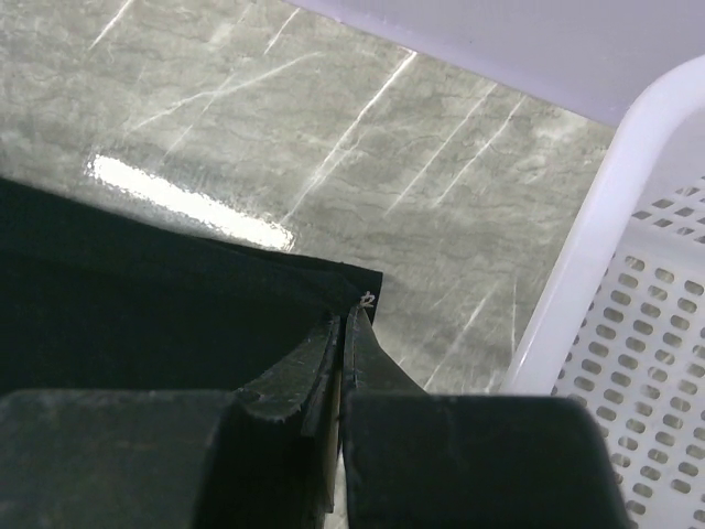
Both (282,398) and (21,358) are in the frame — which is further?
(21,358)

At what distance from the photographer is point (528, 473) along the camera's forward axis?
0.099ft

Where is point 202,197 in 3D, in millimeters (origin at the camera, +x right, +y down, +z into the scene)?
(-87, -35, 237)

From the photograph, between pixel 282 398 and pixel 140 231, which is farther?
pixel 140 231

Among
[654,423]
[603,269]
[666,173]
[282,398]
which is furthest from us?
[654,423]

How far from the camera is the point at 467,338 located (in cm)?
22.9

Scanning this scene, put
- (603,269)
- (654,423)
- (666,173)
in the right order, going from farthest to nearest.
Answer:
(654,423) > (666,173) > (603,269)

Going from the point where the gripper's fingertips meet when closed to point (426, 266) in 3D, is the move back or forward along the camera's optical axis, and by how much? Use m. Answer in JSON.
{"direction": "forward", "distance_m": 0.081}

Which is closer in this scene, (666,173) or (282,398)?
(282,398)

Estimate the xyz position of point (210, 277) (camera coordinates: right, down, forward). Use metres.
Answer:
(-0.081, 0.008, 0.234)

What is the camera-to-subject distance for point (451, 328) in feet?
0.752

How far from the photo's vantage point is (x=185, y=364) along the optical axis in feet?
0.773

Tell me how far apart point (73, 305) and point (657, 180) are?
0.960 feet

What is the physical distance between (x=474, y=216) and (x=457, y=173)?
0.080ft

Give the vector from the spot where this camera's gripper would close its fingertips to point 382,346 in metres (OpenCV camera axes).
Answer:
(0.017, 0.027, 0.082)

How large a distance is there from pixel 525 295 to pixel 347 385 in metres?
0.170

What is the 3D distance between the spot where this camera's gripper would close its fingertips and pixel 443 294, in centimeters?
9.4

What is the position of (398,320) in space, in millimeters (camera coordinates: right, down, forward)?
(20, 31, 231)

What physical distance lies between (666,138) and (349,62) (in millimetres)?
162

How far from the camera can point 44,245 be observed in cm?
23.9

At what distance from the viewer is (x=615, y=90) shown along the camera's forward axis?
0.226 m

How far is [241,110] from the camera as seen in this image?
23.7cm

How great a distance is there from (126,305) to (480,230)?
0.646 feet

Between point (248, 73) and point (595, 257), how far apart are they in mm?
200

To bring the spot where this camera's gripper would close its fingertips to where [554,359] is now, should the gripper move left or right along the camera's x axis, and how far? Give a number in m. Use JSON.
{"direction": "right", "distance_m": 0.061}

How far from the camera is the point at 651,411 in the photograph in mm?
222

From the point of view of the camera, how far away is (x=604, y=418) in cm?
22.2
